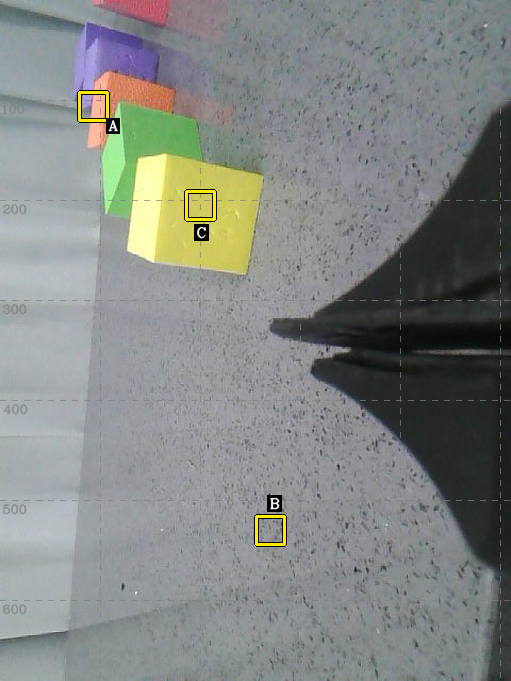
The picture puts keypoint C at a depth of 30.0 centimetres.
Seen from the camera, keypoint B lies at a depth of 28.4 centimetres.
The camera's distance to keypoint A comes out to 48.2 centimetres.
